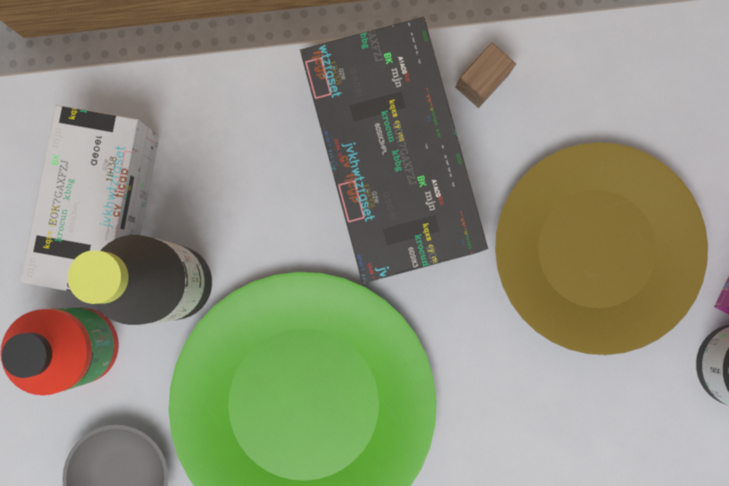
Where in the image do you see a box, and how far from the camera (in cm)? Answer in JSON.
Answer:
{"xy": [393, 149], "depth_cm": 70.6}

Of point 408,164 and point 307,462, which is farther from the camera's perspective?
point 307,462

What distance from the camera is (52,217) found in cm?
69.5

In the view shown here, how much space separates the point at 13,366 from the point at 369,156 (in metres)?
0.288

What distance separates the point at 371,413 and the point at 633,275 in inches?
9.34

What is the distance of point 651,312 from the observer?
75.5 centimetres

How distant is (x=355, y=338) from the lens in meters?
0.758

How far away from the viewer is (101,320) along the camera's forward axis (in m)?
0.744

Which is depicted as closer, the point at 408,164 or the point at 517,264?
the point at 408,164

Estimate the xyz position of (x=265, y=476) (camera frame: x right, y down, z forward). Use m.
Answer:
(-0.078, 0.185, 0.753)

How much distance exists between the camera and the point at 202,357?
751 mm

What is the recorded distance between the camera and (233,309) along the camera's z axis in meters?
0.751

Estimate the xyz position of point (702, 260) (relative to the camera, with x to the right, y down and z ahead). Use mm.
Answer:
(266, 13, 751)

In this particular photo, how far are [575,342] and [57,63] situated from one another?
99.0 cm

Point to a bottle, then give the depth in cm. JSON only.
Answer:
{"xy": [142, 280], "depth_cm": 58.6}

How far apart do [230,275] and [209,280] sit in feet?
0.063

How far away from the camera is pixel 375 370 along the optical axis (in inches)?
29.85

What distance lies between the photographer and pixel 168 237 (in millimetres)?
769
